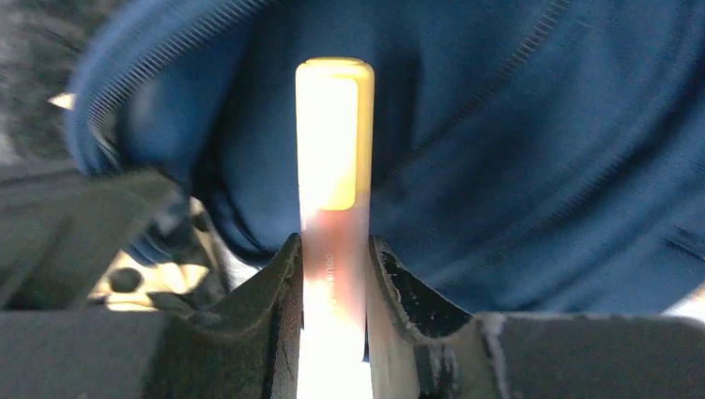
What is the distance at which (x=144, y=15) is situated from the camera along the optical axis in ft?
0.324

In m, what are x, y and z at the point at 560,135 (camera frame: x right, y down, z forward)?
(0.076, -0.024, 0.151)

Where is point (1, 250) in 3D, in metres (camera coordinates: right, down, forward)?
(-0.114, 0.016, 0.127)

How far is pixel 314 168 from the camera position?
0.424ft

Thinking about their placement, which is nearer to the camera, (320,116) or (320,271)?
(320,116)

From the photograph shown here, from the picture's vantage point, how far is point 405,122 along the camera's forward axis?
7.00 inches

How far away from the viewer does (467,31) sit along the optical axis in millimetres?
151

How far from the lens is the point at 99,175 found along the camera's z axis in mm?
141

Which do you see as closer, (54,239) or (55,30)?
(54,239)

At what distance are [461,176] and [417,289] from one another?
93 millimetres

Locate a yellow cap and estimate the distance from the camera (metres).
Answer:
(334, 134), 0.124 metres

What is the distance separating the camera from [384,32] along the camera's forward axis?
0.169 metres

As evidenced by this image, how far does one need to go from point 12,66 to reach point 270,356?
51.3 cm

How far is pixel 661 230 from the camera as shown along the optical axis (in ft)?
0.541

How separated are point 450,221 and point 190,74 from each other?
0.123 metres

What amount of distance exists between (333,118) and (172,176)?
3.04 inches

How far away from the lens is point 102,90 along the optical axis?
0.381 ft

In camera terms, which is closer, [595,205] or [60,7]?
[595,205]
